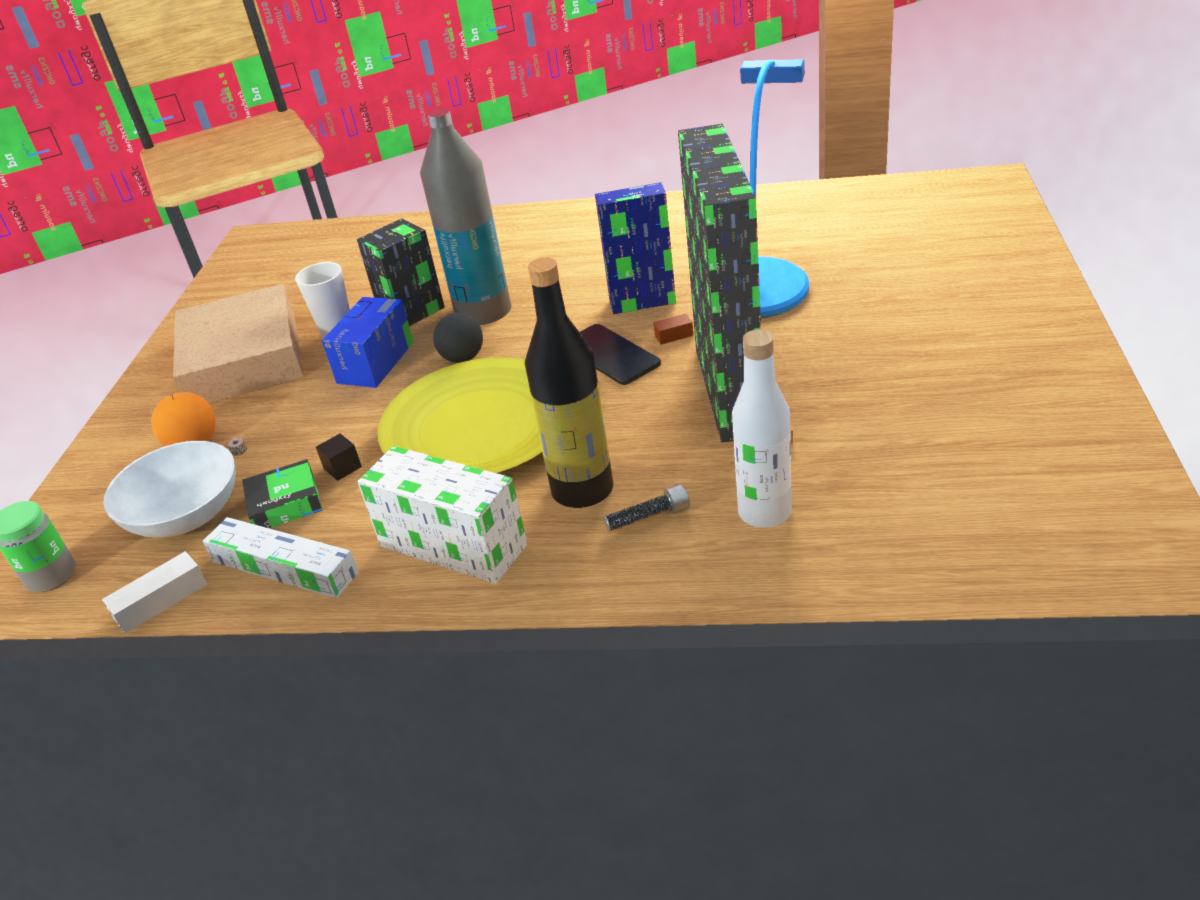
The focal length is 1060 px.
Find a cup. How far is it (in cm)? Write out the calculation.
Position in the image: (324, 294)
Edges: (314, 264), (339, 320)
Size in pixels = √((339 − 314)² + (320 − 264)²) = 61 px
Actual size ≈ 9.5 cm
Depth = focal length × actual size / size in pixels = 1060 × 9.5 / 61 = 165.1 cm
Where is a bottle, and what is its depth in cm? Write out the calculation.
Position in the image: (463, 223)
Edges: (436, 109), (489, 323)
Size in pixels = √((489 − 436)² + (323 − 109)²) = 220 px
Actual size ≈ 31.8 cm
Depth = focal length × actual size / size in pixels = 1060 × 31.8 / 220 = 153.2 cm
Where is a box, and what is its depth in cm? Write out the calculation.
Position in the image: (402, 268)
Edges: (388, 225), (416, 322)
Size in pixels = √((416 − 388)² + (322 − 225)²) = 101 px
Actual size ≈ 14.9 cm
Depth = focal length × actual size / size in pixels = 1060 × 14.9 / 101 = 156.4 cm
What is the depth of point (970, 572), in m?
1.092
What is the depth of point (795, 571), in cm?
112.3
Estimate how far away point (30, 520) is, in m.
1.197
